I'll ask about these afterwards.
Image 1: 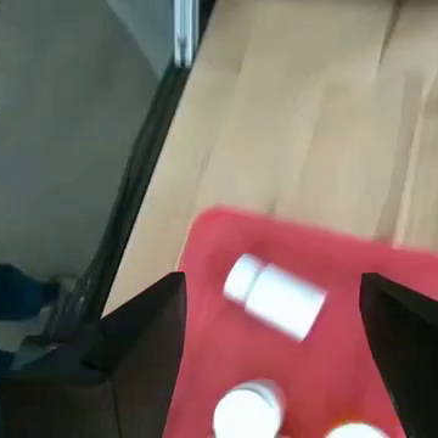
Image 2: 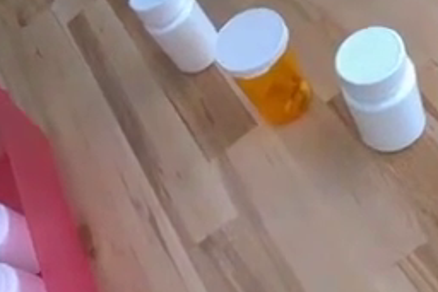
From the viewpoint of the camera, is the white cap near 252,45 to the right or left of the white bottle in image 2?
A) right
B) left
A)
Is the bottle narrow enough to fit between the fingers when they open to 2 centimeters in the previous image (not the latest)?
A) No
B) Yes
A)
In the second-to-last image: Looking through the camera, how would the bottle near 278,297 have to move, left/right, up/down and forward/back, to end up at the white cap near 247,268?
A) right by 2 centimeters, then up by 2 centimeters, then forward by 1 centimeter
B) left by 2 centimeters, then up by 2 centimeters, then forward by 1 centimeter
B)
